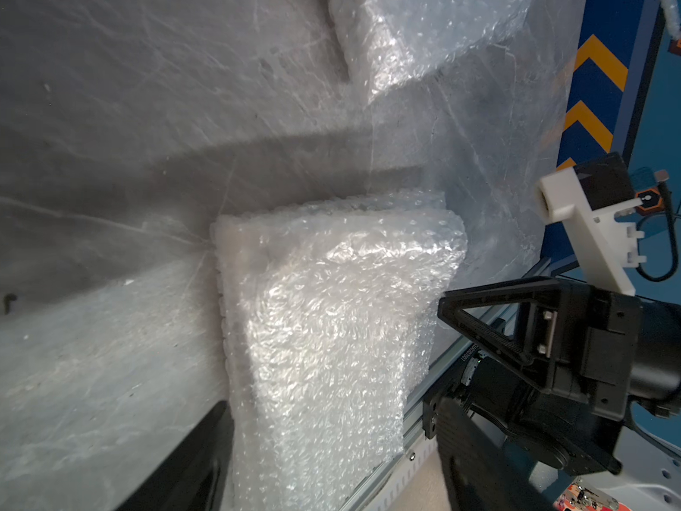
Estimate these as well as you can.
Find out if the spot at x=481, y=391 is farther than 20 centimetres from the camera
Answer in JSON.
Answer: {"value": true}
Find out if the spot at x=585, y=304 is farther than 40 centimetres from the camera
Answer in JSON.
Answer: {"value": false}
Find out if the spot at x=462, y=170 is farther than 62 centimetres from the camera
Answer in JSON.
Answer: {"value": false}
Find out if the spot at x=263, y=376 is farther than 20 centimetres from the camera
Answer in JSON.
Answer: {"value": false}
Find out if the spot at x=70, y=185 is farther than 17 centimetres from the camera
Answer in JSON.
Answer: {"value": false}
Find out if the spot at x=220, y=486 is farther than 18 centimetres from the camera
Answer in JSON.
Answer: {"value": false}
